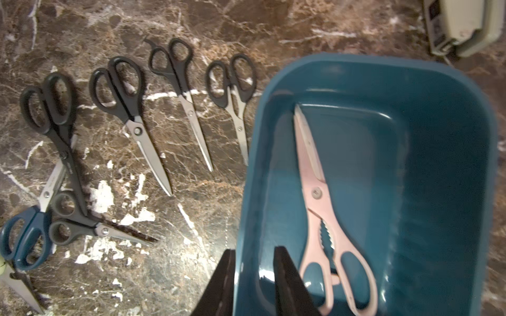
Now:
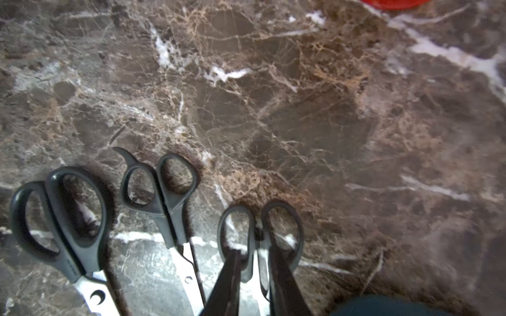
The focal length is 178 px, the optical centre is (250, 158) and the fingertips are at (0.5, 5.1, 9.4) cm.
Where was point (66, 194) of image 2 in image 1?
[118, 75]
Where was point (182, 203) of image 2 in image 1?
[184, 67]
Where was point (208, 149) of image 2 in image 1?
[196, 36]
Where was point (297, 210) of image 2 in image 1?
[251, 61]
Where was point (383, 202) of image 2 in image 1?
[303, 47]
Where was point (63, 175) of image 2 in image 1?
[116, 62]
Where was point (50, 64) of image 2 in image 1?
[107, 7]
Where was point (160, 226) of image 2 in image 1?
[171, 83]
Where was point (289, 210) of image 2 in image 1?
[247, 62]
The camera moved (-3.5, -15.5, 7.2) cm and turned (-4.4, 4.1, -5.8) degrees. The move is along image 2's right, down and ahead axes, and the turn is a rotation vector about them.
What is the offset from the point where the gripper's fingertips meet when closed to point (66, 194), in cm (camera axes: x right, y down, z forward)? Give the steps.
In image 1: (118, 75)
Lens distortion: small
Corrected for the turn = (118, 75) rotated by (4.4, -4.1, 5.8) degrees = (101, 37)
Disparity in y = 37 - 194 = -157 px
Pixels from centre = 37 - 158 = -121 px
Depth = (focal length * move down - pixels from centre * move ahead) / disparity = (178 * (-15.5) - (-121) * 7.2) / (-157) = (-2759 - (-871.2)) / (-157) = -1887.8 / (-157) = 12.0 cm
Right of the camera: about -12.5 cm
Down from the camera: about 2.3 cm
From the fingertips = (right, down, depth) - fingertips = (-12.5, 2.3, 12.0) - (0.5, 5.1, 9.4) = (-13.0, -2.8, 2.6) cm
Is that point where the fingertips would close? no
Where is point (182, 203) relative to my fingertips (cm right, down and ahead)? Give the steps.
In image 1: (184, 67)
Lens distortion: small, but non-square pixels can throw off triangulation
Estimated depth: about 12.4 cm
Right of the camera: about -4.7 cm
Down from the camera: about 2.9 cm
From the fingertips = (right, down, depth) - fingertips = (-4.7, 2.9, 12.4) - (0.5, 5.1, 9.4) = (-5.2, -2.2, 3.0) cm
Is that point where the fingertips would close? no
